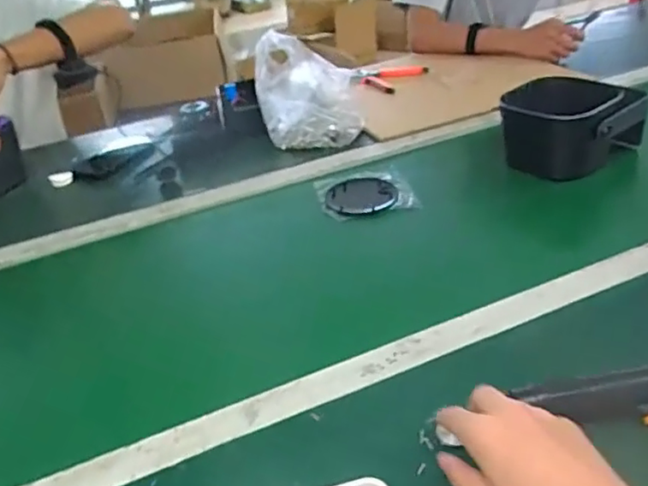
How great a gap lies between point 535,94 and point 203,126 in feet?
1.785

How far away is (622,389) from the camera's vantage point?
466 mm

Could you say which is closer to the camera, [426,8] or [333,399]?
[333,399]

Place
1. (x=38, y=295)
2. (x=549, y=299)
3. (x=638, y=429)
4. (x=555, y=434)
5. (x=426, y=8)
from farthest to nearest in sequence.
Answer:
1. (x=426, y=8)
2. (x=38, y=295)
3. (x=549, y=299)
4. (x=638, y=429)
5. (x=555, y=434)

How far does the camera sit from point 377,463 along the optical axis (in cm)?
46.4

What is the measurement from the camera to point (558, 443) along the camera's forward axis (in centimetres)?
35.2

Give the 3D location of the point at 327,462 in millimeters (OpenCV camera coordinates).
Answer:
(3, 174, 470)

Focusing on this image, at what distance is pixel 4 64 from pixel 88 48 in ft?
0.483

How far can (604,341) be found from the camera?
0.541 meters

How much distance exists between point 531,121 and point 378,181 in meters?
0.228

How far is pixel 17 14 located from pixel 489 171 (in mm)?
967

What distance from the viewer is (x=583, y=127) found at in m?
0.796

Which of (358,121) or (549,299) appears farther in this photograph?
(358,121)

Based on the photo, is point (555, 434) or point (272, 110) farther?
point (272, 110)

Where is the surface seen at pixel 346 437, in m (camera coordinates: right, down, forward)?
(0.018, 0.160, 0.487)

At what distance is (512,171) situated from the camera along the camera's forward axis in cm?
87.1

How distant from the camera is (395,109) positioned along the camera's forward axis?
1.099 metres

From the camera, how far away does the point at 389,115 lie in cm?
107.9

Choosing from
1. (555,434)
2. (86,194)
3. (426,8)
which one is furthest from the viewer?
(426,8)

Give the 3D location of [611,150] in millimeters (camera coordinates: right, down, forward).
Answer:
(415, -134, 853)

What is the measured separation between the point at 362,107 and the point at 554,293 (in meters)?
0.600

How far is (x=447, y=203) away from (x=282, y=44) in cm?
39.7

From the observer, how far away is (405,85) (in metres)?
1.166
